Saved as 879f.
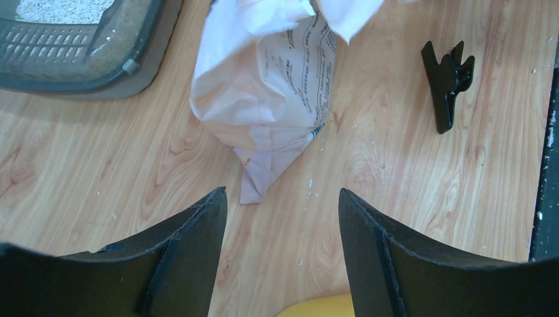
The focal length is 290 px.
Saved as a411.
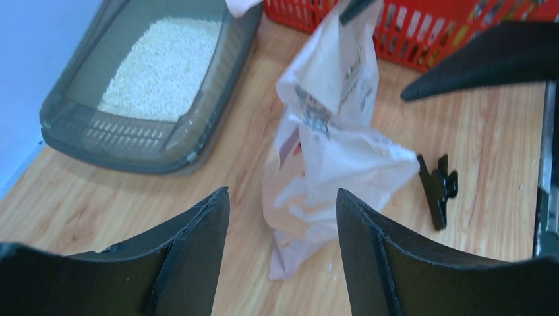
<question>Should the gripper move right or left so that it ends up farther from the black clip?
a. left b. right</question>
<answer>a</answer>
